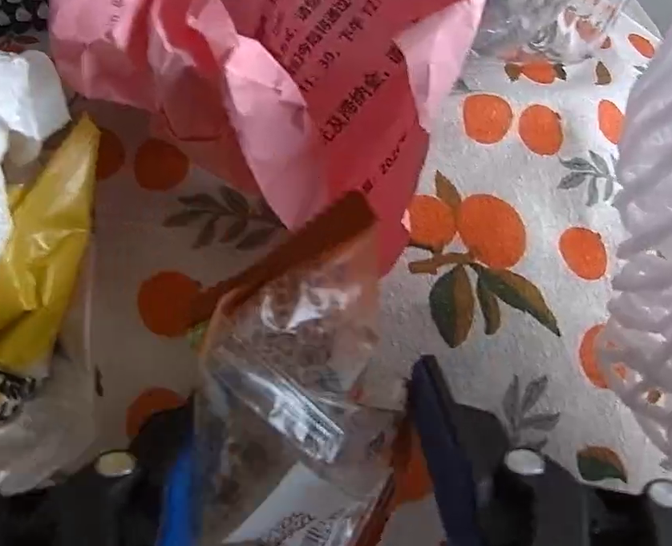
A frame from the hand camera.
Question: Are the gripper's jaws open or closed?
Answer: Partly open, around a wrapper

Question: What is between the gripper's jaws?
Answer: A clear plastic wrapper

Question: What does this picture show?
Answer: A robot gripper has its fingers around a crinkled clear plastic wrapper on a fruit-patterned cloth, with crumpled pink paper, a yellow wrapper and white foam netting nearby.

Question: Assess if point x=227, y=166 is at a larger distance from the camera than the orange-print tablecloth at x=512, y=227.
Answer: no

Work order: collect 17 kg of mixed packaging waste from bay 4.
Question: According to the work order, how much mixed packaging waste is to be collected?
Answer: 17 kg

Question: What's the depth of point x=197, y=151 in this frame? (in millimeters) Tell me briefly.
Answer: Approximately 119 millimetres.

